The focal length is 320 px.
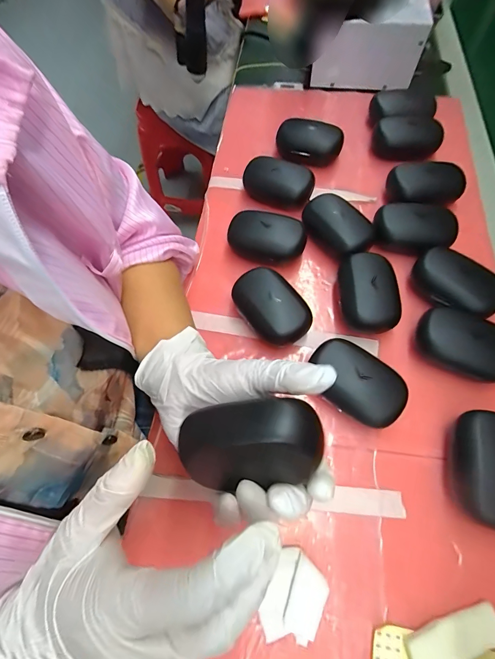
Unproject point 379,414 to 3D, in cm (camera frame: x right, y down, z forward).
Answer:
(11.1, 7.1, 26.6)

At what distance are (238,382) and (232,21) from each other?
119.9cm

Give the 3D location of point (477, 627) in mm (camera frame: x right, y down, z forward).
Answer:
(159, 207, 219)

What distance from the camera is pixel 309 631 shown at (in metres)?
0.221

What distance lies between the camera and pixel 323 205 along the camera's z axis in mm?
366

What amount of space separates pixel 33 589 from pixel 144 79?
1.148 m

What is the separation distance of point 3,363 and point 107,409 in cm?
8.7

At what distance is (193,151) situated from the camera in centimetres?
110.9

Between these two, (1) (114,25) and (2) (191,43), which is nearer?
(2) (191,43)

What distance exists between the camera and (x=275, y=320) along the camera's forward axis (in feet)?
0.971

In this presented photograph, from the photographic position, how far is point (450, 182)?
0.372 metres

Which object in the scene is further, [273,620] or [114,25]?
[114,25]

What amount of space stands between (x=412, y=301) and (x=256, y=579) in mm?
293

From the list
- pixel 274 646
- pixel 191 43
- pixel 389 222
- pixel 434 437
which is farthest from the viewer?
pixel 191 43

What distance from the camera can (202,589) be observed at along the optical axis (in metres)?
0.131

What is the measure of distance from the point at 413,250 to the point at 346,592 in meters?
0.331

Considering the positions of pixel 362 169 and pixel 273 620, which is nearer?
pixel 273 620

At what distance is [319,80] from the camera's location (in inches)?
19.86

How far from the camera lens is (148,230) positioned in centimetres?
29.1

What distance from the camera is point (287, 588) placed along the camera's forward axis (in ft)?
0.772

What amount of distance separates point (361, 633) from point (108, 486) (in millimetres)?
214

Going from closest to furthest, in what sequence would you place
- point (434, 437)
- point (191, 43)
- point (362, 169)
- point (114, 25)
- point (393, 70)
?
point (434, 437)
point (362, 169)
point (191, 43)
point (393, 70)
point (114, 25)

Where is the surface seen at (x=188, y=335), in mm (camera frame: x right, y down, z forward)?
(-45, 5, 243)
